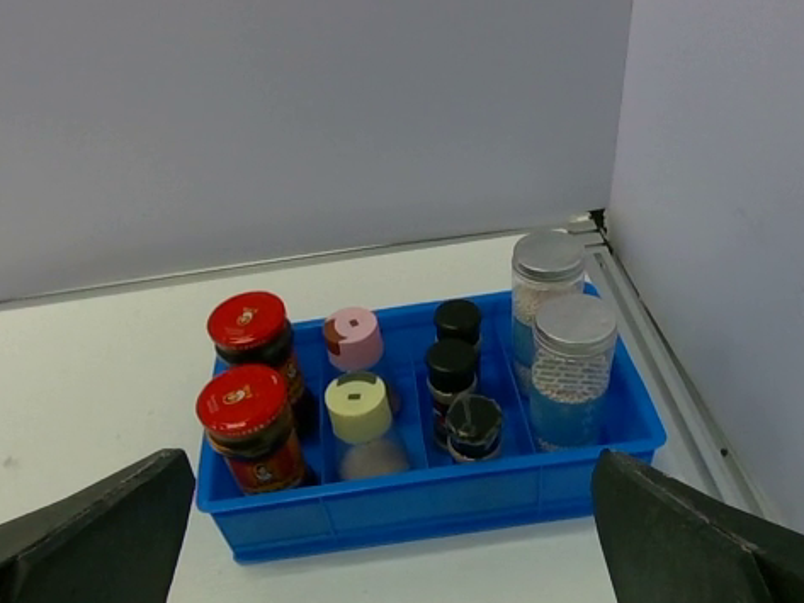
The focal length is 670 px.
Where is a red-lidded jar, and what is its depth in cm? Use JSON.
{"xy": [243, 411], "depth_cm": 46.5}
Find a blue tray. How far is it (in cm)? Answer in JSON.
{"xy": [435, 498], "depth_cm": 49.2}
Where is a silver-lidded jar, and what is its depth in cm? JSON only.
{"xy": [549, 259], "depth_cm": 52.0}
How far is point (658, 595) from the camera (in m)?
0.11
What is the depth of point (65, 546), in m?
0.10
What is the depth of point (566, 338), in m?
0.45
